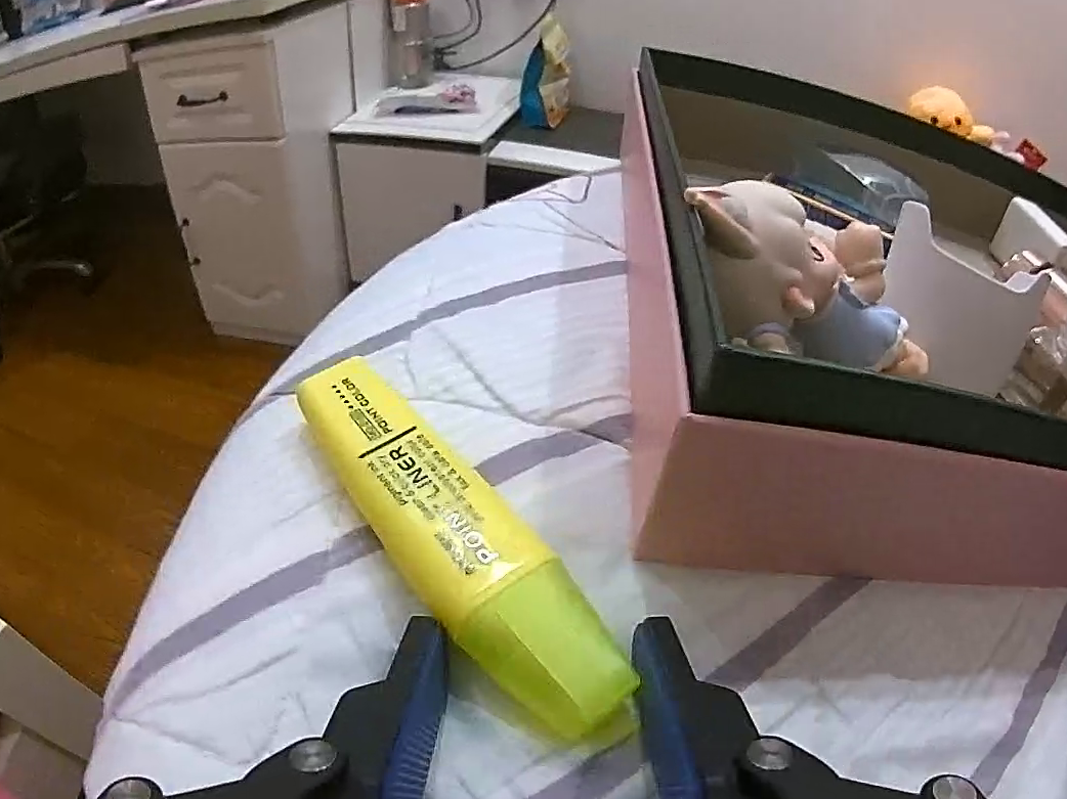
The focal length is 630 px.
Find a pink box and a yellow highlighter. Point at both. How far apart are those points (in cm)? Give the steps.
Pink box: at (906, 519), depth ≈ 11.9 cm
Yellow highlighter: at (444, 536), depth ≈ 11.9 cm
Offset across the image ≈ 9.7 cm
Depth offset = 11.9 - 11.9 = 0.0 cm
Total distance = √(offset across the image² + depth offset²) = √(9.7² + 0.0²) = 9.7 cm
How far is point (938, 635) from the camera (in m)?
0.129
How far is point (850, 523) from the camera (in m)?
0.121
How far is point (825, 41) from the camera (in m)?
0.959
